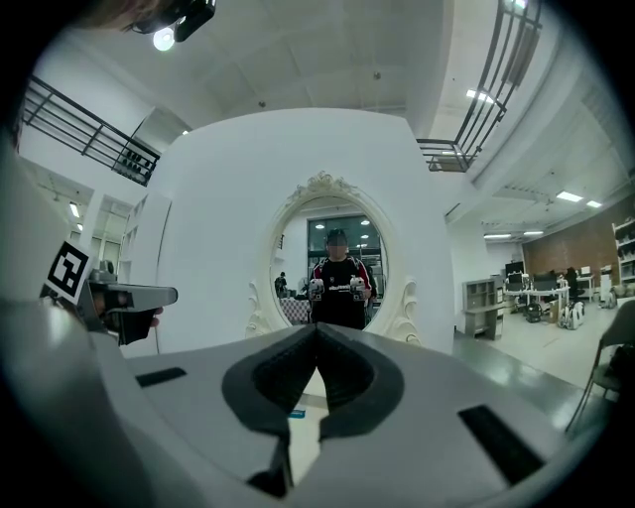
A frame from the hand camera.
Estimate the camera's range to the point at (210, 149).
Around 961 mm
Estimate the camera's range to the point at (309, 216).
Around 615 mm
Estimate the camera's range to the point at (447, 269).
Around 425 mm
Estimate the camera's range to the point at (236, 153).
Around 805 mm
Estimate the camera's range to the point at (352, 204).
Around 552 mm
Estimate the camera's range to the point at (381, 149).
Around 567 mm
